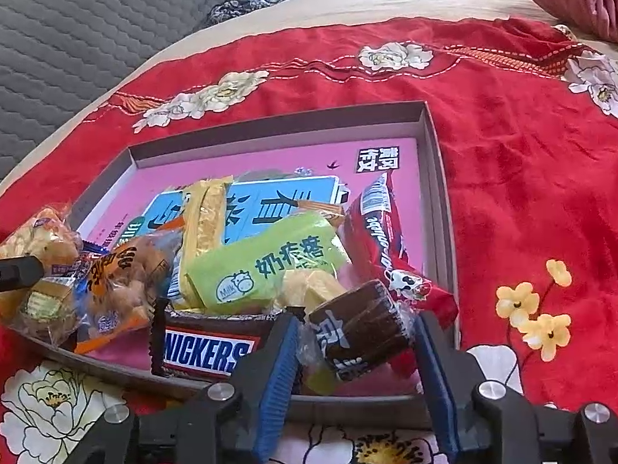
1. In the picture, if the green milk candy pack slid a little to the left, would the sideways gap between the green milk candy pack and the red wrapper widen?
yes
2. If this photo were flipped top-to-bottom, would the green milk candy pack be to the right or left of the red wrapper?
left
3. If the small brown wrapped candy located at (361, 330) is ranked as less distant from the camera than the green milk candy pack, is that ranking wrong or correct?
correct
